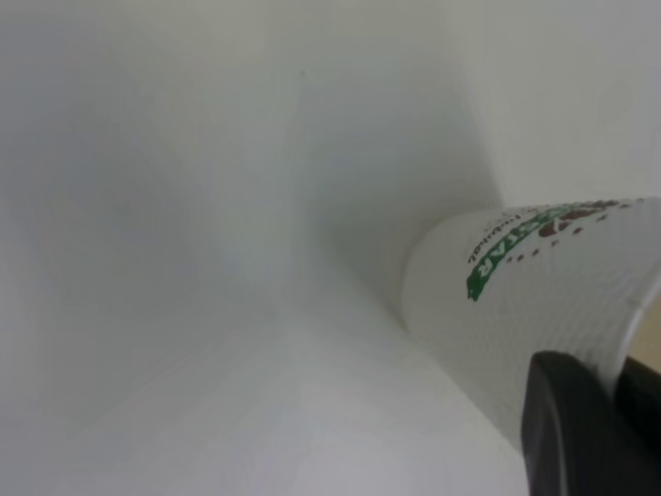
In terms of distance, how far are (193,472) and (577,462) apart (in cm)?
17.4

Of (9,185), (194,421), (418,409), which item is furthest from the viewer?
(418,409)

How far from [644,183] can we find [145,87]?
0.212 m

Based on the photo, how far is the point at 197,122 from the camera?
0.732 ft

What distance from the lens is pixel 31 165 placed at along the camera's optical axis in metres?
0.209

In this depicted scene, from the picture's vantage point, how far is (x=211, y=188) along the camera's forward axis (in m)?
0.226

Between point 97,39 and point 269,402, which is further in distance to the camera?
point 269,402

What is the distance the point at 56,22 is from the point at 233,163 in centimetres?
7.2

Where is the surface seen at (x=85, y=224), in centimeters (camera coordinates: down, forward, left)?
(-1.0, 21.4, 8.5)

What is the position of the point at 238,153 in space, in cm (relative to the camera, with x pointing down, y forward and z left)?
(-3.7, 22.7, 3.6)

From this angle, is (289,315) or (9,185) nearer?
(9,185)

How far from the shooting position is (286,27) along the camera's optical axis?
23.0 cm

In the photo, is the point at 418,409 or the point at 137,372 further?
the point at 418,409

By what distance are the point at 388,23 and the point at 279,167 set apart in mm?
70

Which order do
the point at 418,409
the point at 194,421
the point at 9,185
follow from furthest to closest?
the point at 418,409, the point at 194,421, the point at 9,185

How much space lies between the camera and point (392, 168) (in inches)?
9.67

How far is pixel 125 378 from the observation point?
0.727 ft

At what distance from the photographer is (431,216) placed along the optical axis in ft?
0.826

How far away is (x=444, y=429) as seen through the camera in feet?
0.853

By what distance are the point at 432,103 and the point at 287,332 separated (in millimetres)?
105

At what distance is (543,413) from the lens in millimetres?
116

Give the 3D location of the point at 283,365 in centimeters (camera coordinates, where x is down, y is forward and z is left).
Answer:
(4.1, 23.8, 2.0)

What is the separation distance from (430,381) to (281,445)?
64mm
